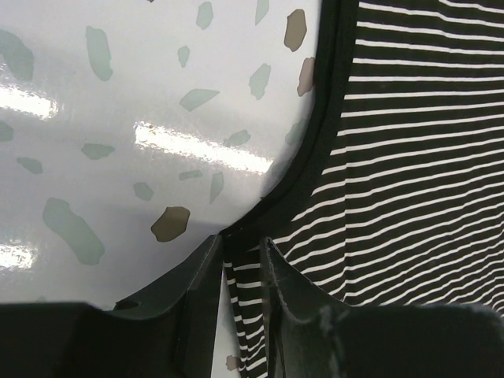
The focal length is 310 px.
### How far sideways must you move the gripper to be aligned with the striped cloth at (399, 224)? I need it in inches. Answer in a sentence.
Lining my fingers up with the striped cloth at (399, 224) takes a sideways move of 4.1in right.

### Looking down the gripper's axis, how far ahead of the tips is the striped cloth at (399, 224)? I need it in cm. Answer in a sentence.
Along where the gripper points, the separation between its tips and the striped cloth at (399, 224) is 4.1cm.

